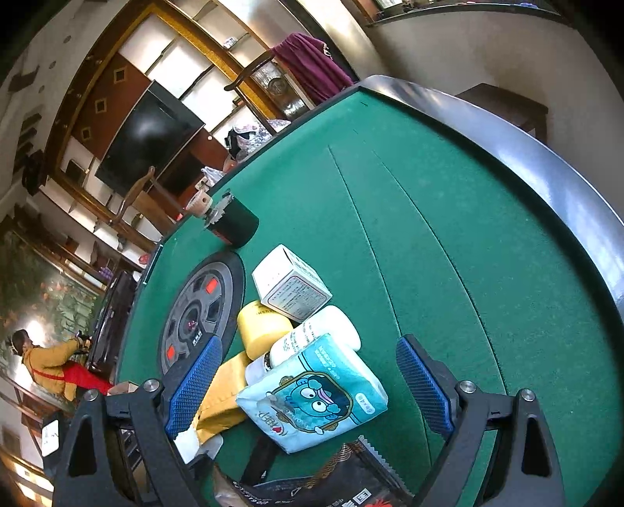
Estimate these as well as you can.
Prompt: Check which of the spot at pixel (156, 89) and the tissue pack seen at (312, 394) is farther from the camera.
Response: the spot at pixel (156, 89)

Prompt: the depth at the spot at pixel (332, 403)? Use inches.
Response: about 4.4 inches

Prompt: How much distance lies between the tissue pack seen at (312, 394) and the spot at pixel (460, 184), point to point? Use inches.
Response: about 7.6 inches

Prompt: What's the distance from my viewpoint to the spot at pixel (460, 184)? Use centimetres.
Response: about 16.3 centimetres

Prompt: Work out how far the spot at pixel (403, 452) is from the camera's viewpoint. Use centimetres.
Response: about 9.7 centimetres

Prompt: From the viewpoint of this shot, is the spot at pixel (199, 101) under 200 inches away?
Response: yes

